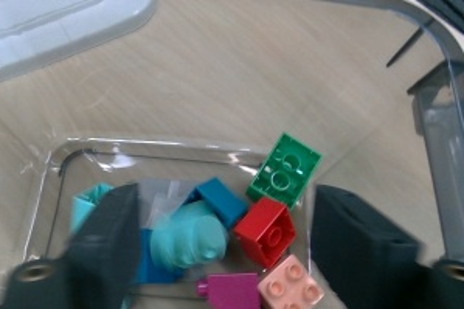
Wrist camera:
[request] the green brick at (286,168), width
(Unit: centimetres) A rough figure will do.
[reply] 3 centimetres
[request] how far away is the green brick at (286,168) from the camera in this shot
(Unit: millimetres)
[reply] 229 millimetres
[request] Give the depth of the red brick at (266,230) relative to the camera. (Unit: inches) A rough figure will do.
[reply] 8 inches
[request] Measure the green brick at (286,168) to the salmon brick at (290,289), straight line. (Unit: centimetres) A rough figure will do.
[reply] 8 centimetres
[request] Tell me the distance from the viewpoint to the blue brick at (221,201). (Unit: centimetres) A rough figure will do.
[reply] 22 centimetres
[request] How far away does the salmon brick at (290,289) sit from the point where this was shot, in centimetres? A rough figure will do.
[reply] 20 centimetres
